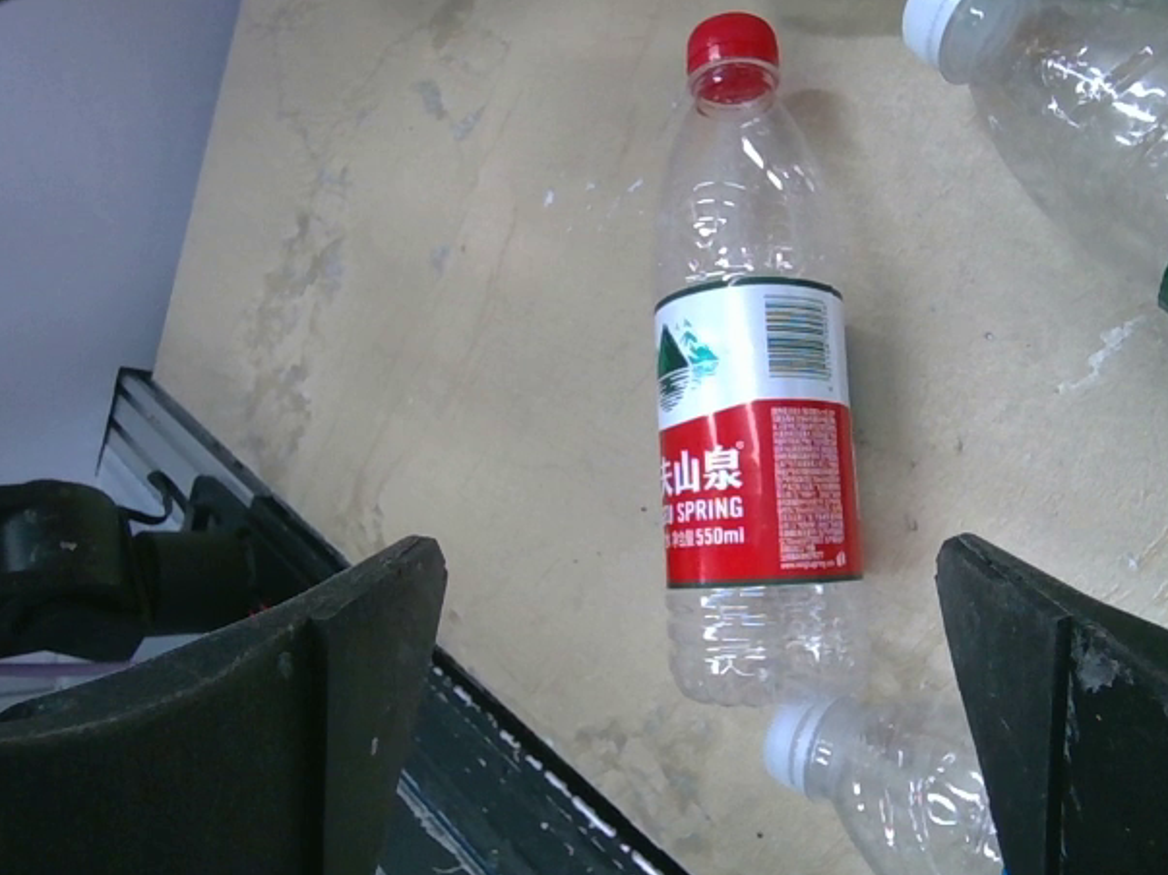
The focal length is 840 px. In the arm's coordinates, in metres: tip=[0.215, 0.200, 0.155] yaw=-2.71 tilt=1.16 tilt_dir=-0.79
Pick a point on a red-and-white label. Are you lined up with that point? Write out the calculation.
Red-and-white label: at (746, 333)
Going straight down, the gripper lands at: (981, 562)
Error right in the image ≈ -0.043 m
Error up in the image ≈ 0.067 m
Image right, in the arm's axes = (cos(yaw), sin(yaw)) = (cos(-2.71), sin(-2.71)) = (-0.908, -0.418)
Image up, in the arm's axes = (-sin(yaw), cos(yaw)) = (0.418, -0.908)
Move = error right × image right + error up × image up = -0.043 × (-0.908, -0.418) + 0.067 × (0.418, -0.908) = (0.067, -0.043) m
Target = tip + move = (0.215, 0.200) + (0.067, -0.043) = (0.282, 0.157) m
Length of the move = √(0.067² + (-0.043)²) = 0.080 m
Lined up (within 0.02 m)? 0.080 ≥ 0.02, so no
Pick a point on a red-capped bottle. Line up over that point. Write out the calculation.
Red-capped bottle: at (769, 635)
Going straight down, the gripper lands at: (981, 562)
Error right in the image ≈ -0.040 m
Error up in the image ≈ -0.021 m
Image right, in the arm's axes = (cos(yaw), sin(yaw)) = (cos(-2.71), sin(-2.71)) = (-0.908, -0.418)
Image up, in the arm's axes = (-sin(yaw), cos(yaw)) = (0.418, -0.908)
Move = error right × image right + error up × image up = -0.040 × (-0.908, -0.418) + (-0.021) × (0.418, -0.908) = (0.028, 0.036) m
Target = tip + move = (0.215, 0.200) + (0.028, 0.036) = (0.243, 0.236) m
Length of the move = √(0.028² + 0.036²) = 0.046 m
Lined up to begin with (within 0.02 m)? 0.046 ≥ 0.02, so no
